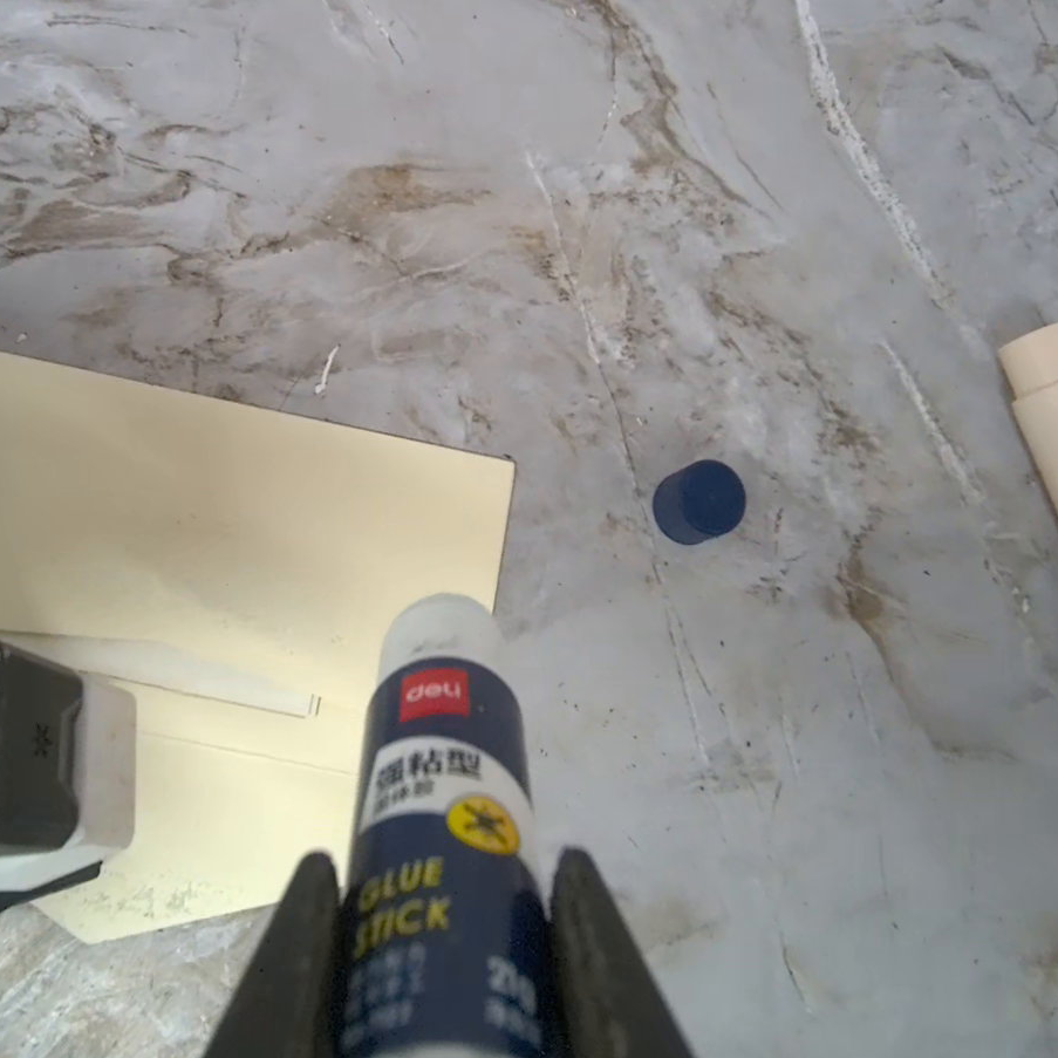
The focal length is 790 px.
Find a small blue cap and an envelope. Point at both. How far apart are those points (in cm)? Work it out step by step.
Small blue cap: at (701, 496), depth: about 27.2 cm
Envelope: at (185, 540), depth: about 27.5 cm
Gap across the image: about 17.9 cm
Depth gap = 27.5 - 27.2 = 0.3 cm
Distance = sqrt(gap across the image^2 + depth gap^2) = sqrt(17.9^2 + 0.3^2) = 17.9 cm
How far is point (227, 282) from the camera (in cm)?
29.9
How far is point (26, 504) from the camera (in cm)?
27.3
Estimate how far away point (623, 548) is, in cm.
28.9
